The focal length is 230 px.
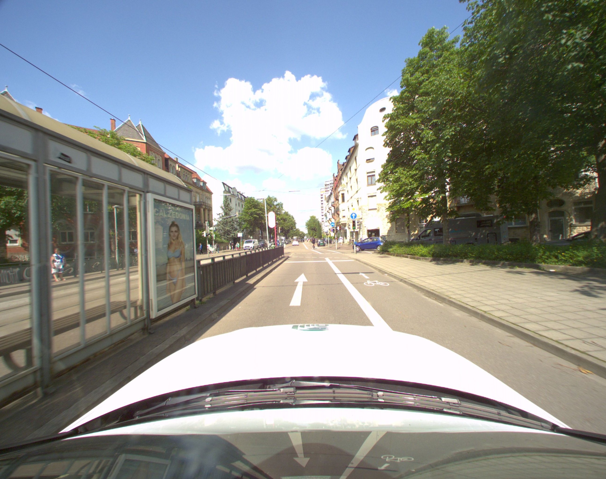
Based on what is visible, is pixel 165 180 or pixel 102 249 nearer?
pixel 102 249

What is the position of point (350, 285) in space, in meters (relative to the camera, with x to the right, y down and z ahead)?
(1.39, 1.49, 7.28)

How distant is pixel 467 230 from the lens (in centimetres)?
1608

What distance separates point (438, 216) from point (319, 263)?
847cm

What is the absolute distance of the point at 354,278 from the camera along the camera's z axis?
8539 mm

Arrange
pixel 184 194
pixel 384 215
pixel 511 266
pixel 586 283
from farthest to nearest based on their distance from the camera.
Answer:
pixel 384 215, pixel 511 266, pixel 586 283, pixel 184 194

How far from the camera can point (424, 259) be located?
37.8 ft

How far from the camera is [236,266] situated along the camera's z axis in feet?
24.2

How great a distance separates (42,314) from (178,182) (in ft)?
9.12

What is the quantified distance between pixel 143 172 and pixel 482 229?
61.3 feet

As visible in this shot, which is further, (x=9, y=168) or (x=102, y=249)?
(x=102, y=249)

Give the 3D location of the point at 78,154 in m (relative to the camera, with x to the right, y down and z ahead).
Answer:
(-2.44, -0.88, 2.42)

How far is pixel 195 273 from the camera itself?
185 inches

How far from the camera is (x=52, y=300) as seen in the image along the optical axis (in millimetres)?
2123

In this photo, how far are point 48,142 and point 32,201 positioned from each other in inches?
23.0

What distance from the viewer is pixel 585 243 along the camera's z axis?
26.1 feet

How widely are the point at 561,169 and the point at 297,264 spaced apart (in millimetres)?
13495

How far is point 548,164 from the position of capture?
10044 mm

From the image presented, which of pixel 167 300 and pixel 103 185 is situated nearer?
pixel 103 185

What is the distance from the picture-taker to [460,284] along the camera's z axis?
628cm

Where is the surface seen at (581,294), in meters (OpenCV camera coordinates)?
(5.73, 1.16, 4.75)

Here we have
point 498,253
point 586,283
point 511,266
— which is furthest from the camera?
point 498,253

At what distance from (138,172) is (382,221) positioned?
31.3m
